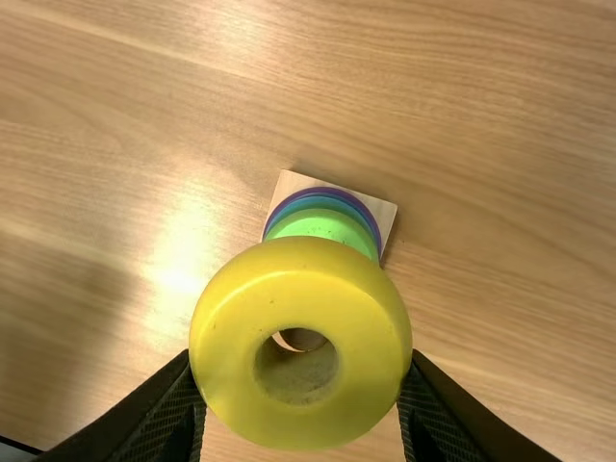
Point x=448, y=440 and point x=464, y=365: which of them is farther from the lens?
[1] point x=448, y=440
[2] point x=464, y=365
[2]
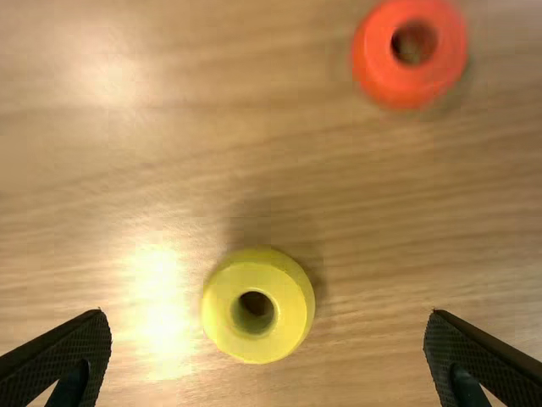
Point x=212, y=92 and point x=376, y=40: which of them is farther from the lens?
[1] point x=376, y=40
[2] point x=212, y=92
[2]
